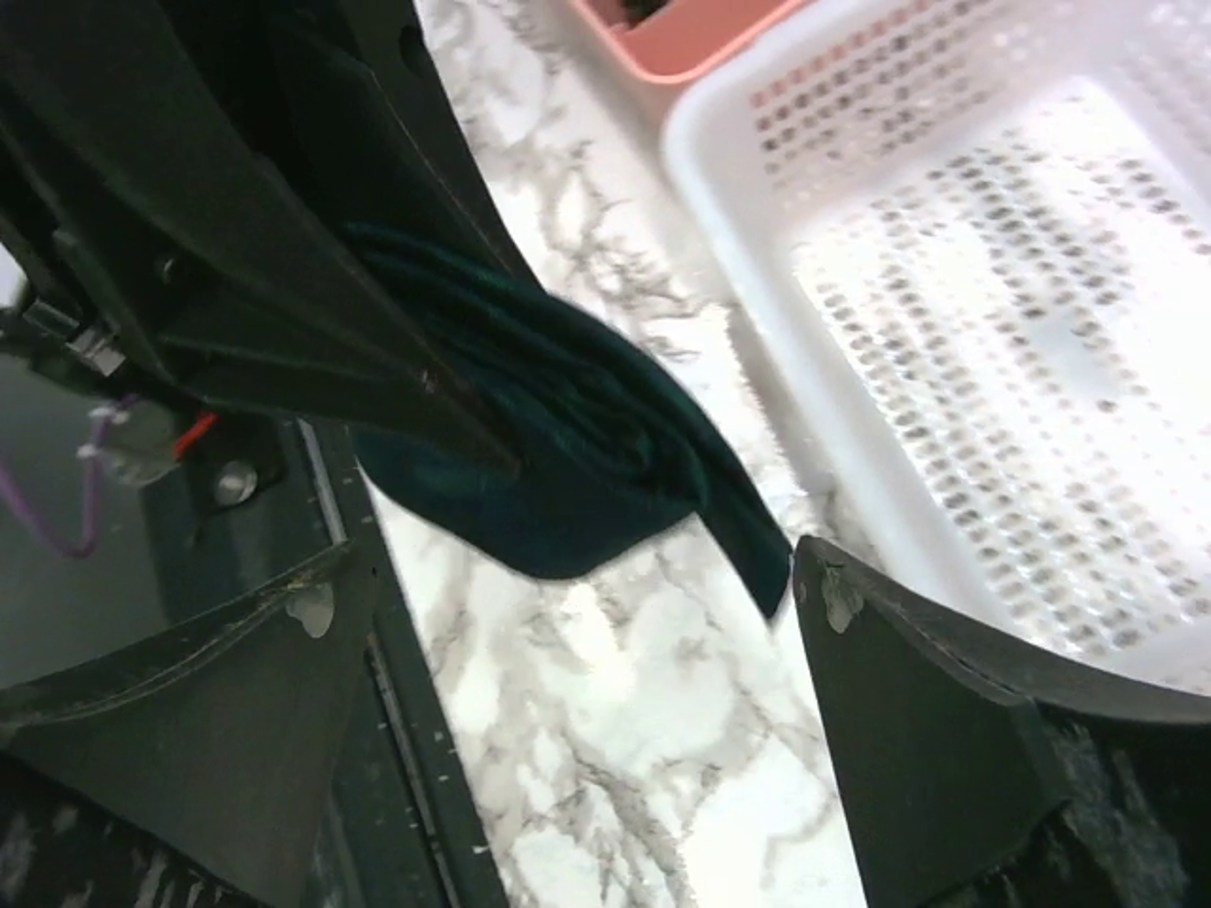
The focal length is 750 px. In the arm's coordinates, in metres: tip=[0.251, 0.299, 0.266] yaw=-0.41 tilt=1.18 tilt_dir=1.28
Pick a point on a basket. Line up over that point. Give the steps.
Basket: at (948, 193)
Going straight down, the gripper lands at: (730, 632)
Offset right in the picture ≈ 0.133 m
Offset up in the picture ≈ 0.228 m
Picture right, in the arm's axes = (cos(yaw), sin(yaw)) = (cos(-0.41), sin(-0.41)) = (0.917, -0.399)
Picture up, in the arm's axes = (-sin(yaw), cos(yaw)) = (0.399, 0.917)
Move = offset right × picture right + offset up × picture up = 0.133 × (0.917, -0.399) + 0.228 × (0.399, 0.917) = (0.213, 0.156) m
Goal = tip + move = (0.251, 0.299) + (0.213, 0.156) = (0.464, 0.455) m
Distance to move = √(0.213² + 0.156²) = 0.264 m
Lined up before moving (within 0.02 m)? 0.264 ≥ 0.02, so no
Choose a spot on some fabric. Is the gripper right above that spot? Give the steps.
Fabric: at (625, 458)
Going straight down, the gripper lands at: (730, 632)
Offset right in the picture ≈ 0.008 m, after correcting for the viewing angle (in raw pixels, the point is left of the landing spot)
Offset up in the picture ≈ 0.021 m
Picture right, in the arm's axes = (cos(yaw), sin(yaw)) = (cos(-0.41), sin(-0.41)) = (0.917, -0.399)
Picture up, in the arm's axes = (-sin(yaw), cos(yaw)) = (0.399, 0.917)
Move = offset right × picture right + offset up × picture up = 0.008 × (0.917, -0.399) + 0.021 × (0.399, 0.917) = (0.016, 0.016) m
Goal = tip + move = (0.251, 0.299) + (0.016, 0.016) = (0.267, 0.315) m
Distance to move = √(0.016² + 0.016²) = 0.023 m
Lined up (within 0.02 m)? 0.023 ≥ 0.02, so no
